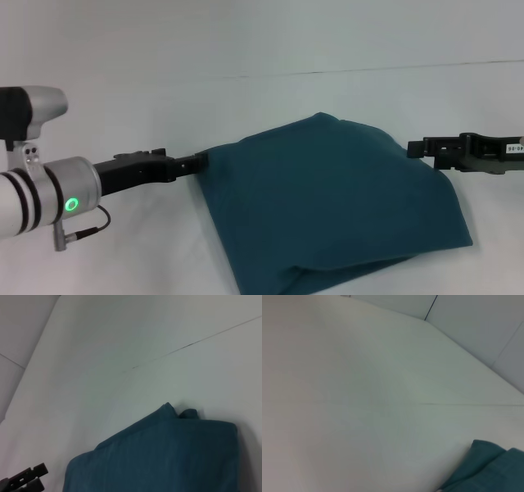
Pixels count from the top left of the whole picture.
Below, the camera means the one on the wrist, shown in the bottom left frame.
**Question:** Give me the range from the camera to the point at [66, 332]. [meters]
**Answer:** 0.854 m

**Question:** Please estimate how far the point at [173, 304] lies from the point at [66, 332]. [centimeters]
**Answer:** 46.6 cm

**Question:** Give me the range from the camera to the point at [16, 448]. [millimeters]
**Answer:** 672 mm

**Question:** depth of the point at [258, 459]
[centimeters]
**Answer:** 24.8 cm

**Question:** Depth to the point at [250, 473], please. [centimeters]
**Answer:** 24.7 cm

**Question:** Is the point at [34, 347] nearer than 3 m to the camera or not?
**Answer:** Yes

